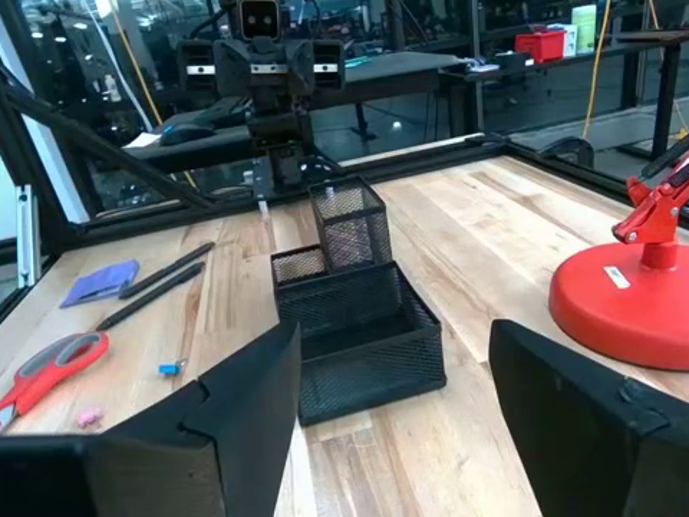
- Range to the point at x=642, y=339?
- Approximately 0.30 m.
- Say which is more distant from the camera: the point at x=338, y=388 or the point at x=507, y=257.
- Looks like the point at x=507, y=257.
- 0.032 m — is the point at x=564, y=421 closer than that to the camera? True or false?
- false
